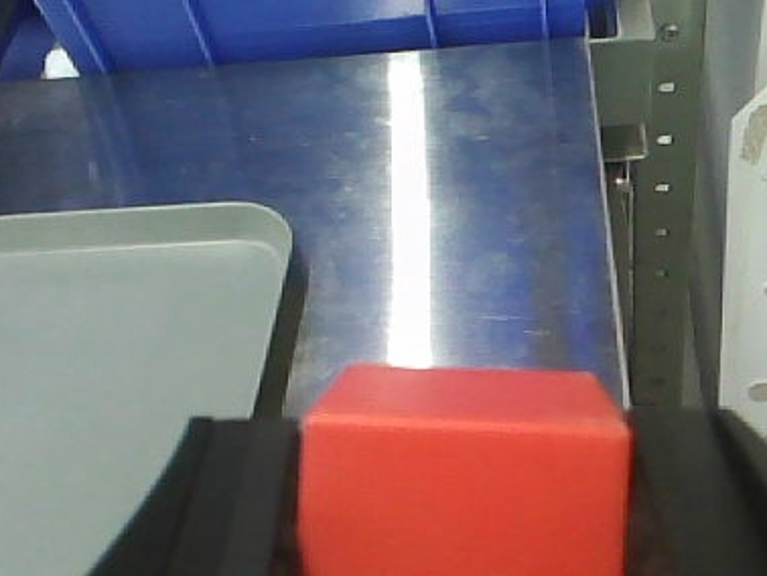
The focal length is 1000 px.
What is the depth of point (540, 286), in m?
0.42
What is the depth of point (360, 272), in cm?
44.4
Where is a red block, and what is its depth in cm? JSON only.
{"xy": [461, 522], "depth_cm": 9.9}
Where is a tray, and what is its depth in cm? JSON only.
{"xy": [9, 366], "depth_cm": 42.5}
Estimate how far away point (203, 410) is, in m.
0.39
